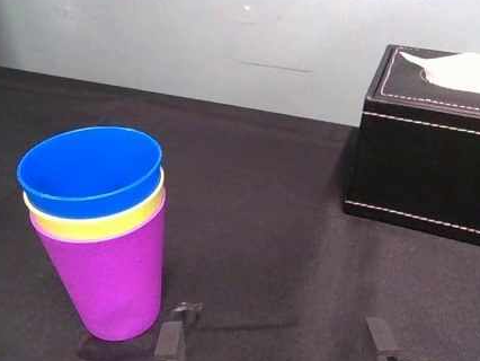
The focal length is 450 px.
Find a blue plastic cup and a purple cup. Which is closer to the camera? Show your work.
Blue plastic cup: at (95, 170), depth ≈ 22.8 cm
Purple cup: at (109, 275), depth ≈ 20.6 cm
Comparison: 20.6 < 22.8
Closer to the camera: purple cup
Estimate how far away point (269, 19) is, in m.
0.692
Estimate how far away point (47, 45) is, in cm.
87.5
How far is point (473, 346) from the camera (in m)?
0.247
